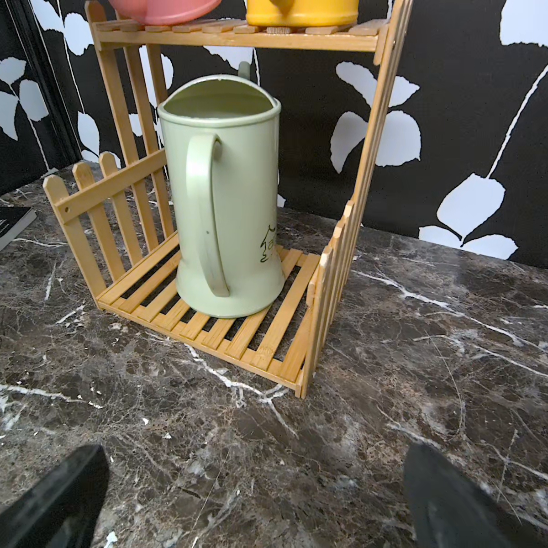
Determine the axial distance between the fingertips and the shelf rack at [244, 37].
24.1 cm
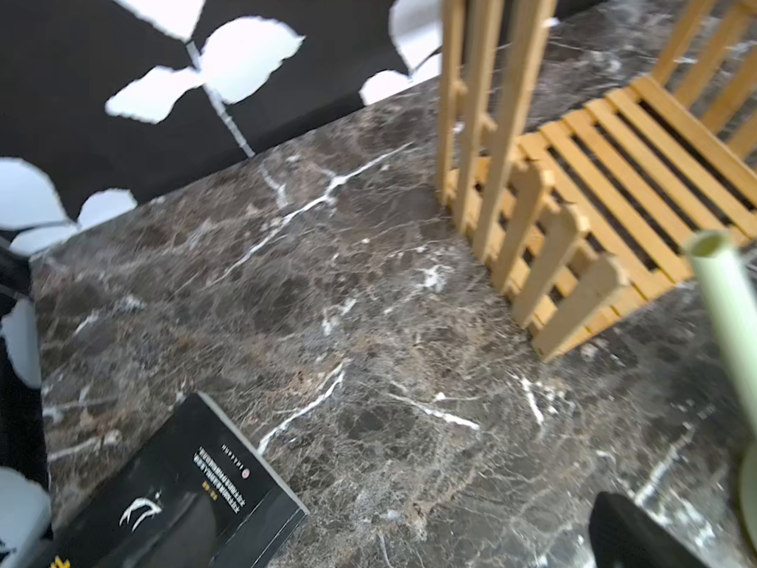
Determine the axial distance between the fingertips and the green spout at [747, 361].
10.9 cm
